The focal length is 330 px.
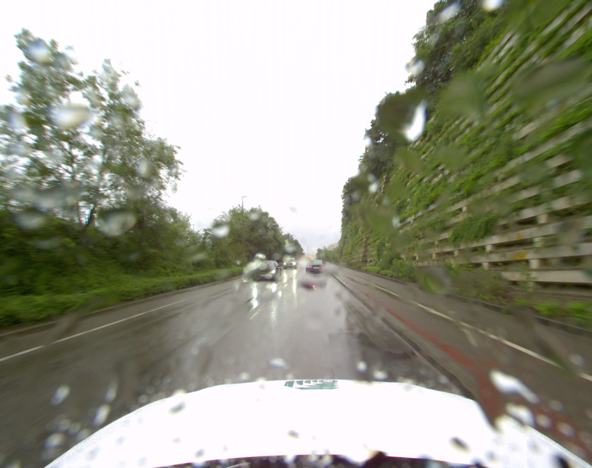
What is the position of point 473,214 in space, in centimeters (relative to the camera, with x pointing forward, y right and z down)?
(1202, 662, -68)

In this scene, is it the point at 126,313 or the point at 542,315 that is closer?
the point at 542,315

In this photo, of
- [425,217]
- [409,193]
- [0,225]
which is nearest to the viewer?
[0,225]

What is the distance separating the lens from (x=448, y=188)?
578 inches

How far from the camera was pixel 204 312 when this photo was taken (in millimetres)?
9265

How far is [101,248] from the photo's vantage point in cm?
1337

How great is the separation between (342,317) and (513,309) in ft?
12.4

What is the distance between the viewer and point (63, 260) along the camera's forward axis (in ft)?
33.4

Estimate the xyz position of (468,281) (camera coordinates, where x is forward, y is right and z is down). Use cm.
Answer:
(1133, 615, 168)

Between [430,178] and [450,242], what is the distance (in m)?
6.86

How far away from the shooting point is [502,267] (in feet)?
32.5

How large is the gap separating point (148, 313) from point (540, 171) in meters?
11.1

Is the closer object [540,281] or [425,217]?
[540,281]

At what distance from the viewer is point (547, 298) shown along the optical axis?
6.70 meters

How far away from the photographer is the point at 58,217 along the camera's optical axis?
30.6 feet

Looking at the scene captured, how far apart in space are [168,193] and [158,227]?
1696mm

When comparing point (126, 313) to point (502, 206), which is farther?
point (502, 206)

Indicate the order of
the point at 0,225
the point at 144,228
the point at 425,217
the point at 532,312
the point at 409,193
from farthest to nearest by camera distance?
1. the point at 409,193
2. the point at 425,217
3. the point at 144,228
4. the point at 0,225
5. the point at 532,312

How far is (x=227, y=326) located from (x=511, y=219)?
8629 millimetres

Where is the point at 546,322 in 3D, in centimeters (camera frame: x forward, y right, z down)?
(589, 470, 164)

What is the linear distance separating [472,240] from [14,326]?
1339cm

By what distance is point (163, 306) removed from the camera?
10.5m

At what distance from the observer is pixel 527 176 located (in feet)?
30.4
